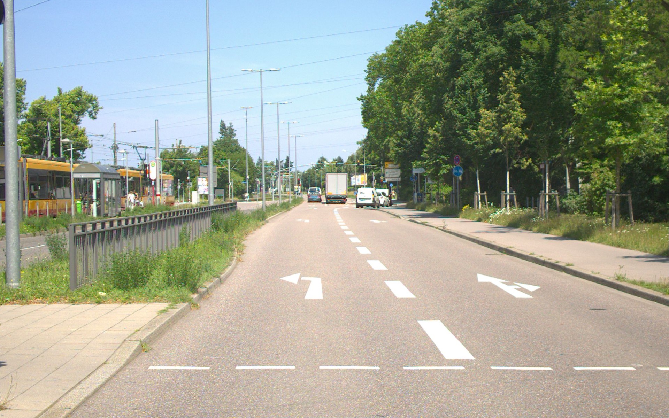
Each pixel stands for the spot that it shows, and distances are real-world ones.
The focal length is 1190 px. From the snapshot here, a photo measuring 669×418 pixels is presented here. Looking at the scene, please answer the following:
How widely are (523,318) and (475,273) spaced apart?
25.2ft

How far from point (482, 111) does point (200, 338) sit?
48.0m

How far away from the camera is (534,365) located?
10.2m

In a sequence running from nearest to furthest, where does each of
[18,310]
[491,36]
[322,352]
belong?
[322,352]
[18,310]
[491,36]

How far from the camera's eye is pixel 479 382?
9.35 m

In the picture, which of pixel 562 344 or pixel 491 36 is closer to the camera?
pixel 562 344

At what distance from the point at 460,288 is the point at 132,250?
5.19m

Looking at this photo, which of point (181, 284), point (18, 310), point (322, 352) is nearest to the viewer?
point (322, 352)

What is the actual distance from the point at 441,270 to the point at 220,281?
18.9ft

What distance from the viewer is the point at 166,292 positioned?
1535 centimetres

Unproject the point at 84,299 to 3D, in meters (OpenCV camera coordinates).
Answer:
(-3.01, 1.15, 14.51)

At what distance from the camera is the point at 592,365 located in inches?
402

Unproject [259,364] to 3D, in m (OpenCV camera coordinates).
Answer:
(-0.63, 1.37, 10.27)

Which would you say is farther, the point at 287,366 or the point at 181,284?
the point at 181,284

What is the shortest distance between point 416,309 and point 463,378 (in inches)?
214

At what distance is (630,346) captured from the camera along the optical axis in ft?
37.6

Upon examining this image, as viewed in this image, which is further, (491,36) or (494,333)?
(491,36)

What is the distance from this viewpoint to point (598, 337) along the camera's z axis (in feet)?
40.0

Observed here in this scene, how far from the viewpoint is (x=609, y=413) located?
8.15 m

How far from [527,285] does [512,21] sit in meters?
46.2

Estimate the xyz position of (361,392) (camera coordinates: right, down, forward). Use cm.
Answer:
(22, 137, 880)

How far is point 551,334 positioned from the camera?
40.4 ft

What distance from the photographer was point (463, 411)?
8245 mm
